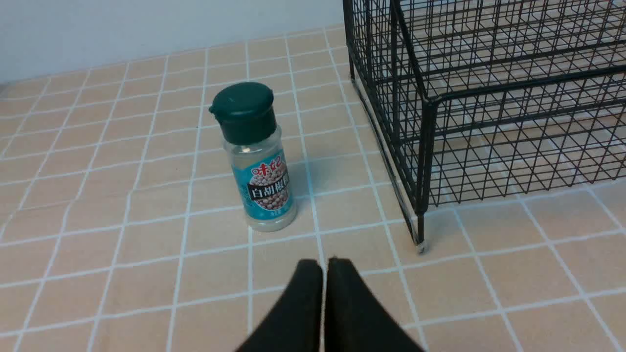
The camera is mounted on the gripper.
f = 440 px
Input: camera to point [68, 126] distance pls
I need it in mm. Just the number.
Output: 435
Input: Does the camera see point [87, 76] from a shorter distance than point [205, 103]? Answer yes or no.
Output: No.
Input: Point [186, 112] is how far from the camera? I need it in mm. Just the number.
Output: 434
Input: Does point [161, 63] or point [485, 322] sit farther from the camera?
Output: point [161, 63]
